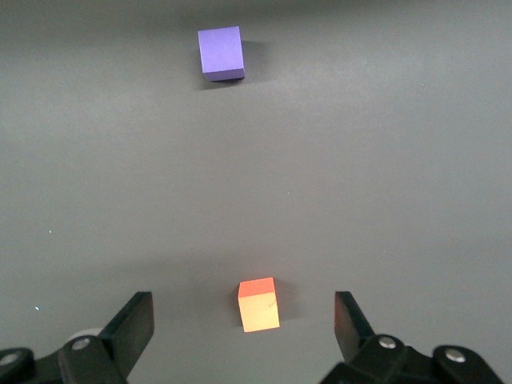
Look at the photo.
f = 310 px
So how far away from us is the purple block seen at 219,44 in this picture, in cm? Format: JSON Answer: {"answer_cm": 45.5}
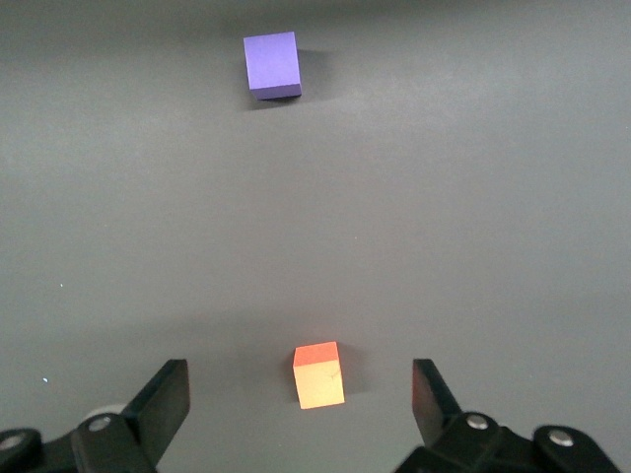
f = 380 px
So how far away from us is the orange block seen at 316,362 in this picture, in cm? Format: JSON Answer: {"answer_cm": 51.0}
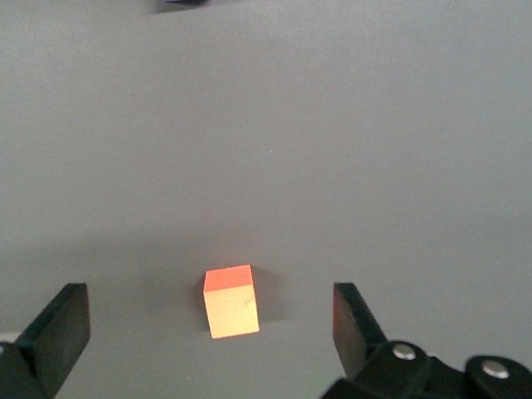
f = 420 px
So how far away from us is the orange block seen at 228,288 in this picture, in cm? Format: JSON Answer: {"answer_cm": 51.0}
